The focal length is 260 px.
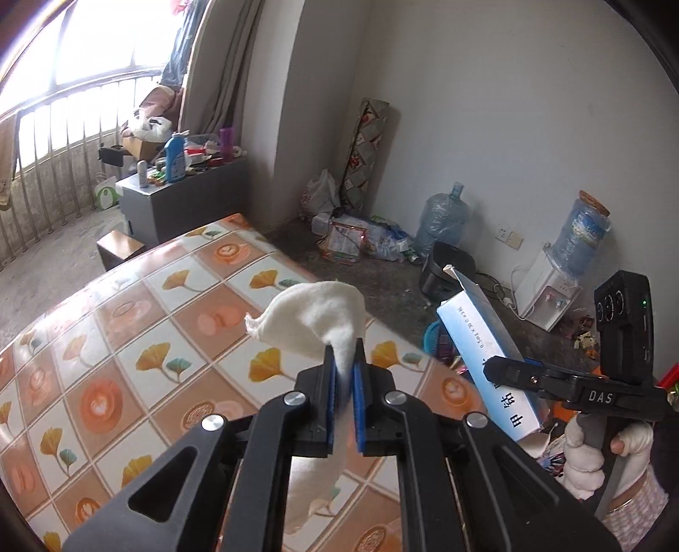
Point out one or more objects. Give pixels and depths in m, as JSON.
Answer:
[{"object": "box", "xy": [484, 340], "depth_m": 0.195}, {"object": "table", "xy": [127, 340], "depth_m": 0.240}, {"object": "dispenser", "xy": [548, 293], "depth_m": 1.088}, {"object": "white crumpled tissue", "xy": [314, 316], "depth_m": 0.115}, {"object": "grey cabinet", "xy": [183, 200], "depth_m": 0.862}]

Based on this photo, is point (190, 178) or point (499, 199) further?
point (499, 199)

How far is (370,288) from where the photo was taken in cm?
118.0

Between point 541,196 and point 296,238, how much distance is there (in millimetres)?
1431

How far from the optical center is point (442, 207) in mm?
1236

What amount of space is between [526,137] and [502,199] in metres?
0.414

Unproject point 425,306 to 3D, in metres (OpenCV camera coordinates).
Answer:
(0.394, 0.098, 1.153)

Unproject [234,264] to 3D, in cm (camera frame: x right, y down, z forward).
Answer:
(-16.5, -3.2, 38.4)

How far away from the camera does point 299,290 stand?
0.119m

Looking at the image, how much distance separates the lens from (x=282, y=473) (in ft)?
0.163

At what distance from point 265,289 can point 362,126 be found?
130.2 centimetres

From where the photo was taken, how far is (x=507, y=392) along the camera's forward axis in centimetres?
16.1

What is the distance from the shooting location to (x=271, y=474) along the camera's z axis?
0.152ft

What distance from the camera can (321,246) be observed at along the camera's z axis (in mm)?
1345

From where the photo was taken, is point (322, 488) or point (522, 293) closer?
point (322, 488)

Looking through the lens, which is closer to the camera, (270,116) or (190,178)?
(190,178)

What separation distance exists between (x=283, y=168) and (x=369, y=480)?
4.447 ft

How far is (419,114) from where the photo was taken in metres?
1.224
